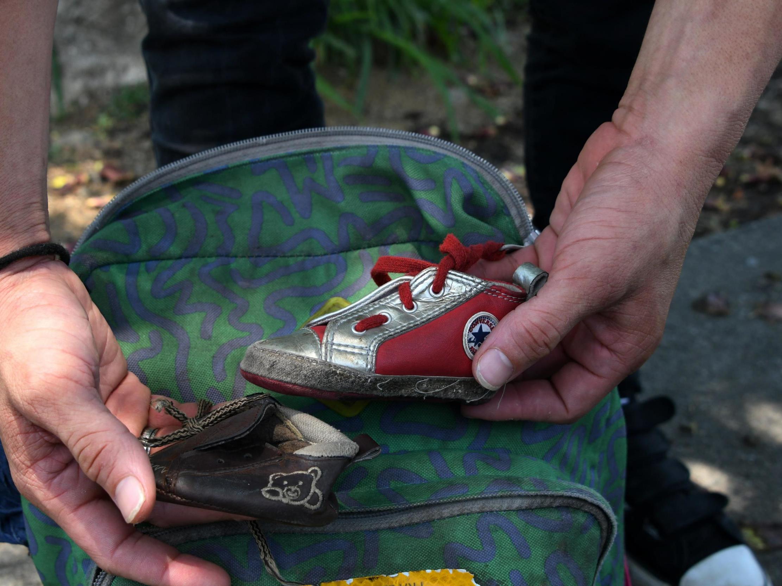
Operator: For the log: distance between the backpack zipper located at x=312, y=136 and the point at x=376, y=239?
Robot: Around 5.7 centimetres
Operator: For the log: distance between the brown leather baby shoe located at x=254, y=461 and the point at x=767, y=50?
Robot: Around 26.0 centimetres
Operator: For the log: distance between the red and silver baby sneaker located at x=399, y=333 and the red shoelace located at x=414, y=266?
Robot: Around 3.3 centimetres
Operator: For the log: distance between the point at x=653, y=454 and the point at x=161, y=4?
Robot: Around 34.8 centimetres
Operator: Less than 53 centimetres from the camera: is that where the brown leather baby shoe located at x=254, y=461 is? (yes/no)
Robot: Yes
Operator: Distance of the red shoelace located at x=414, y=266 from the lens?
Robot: Around 45.0 centimetres
